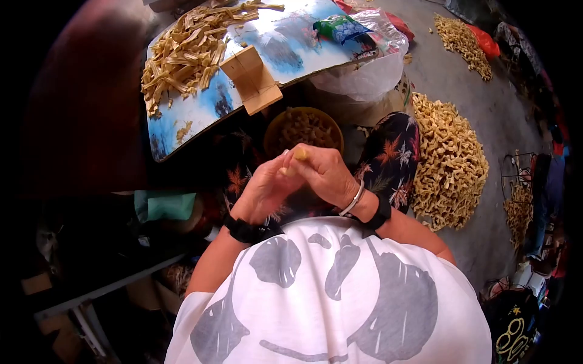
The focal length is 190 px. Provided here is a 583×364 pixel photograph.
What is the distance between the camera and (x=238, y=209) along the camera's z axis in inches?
12.34

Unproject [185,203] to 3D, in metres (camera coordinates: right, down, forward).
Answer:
(-0.431, 0.021, 0.677)

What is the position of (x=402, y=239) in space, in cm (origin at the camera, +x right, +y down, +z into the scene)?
(18.0, 6.8, 26.0)

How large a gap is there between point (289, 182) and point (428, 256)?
0.276 meters

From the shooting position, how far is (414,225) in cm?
25.8

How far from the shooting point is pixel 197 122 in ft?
1.133

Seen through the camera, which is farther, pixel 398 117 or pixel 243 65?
pixel 398 117

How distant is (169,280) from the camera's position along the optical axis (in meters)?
0.577

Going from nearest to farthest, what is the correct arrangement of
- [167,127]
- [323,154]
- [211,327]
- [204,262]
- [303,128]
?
[211,327] < [323,154] < [204,262] < [167,127] < [303,128]

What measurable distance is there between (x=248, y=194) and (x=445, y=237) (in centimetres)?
93.5

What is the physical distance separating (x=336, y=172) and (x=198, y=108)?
0.323 metres

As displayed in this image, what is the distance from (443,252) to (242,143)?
1.573 feet

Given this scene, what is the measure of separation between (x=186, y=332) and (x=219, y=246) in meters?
0.163

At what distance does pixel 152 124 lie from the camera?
367 millimetres

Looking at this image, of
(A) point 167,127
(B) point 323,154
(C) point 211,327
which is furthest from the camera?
(A) point 167,127

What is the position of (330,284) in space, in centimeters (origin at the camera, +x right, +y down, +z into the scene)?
(4.9, 10.6, 21.1)

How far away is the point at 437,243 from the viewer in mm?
250

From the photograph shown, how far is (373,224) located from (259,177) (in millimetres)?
207

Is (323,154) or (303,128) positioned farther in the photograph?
(303,128)

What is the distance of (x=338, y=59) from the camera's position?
0.293 meters

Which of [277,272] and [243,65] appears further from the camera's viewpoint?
[243,65]

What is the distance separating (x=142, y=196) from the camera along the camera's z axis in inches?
25.35

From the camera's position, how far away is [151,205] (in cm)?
53.9
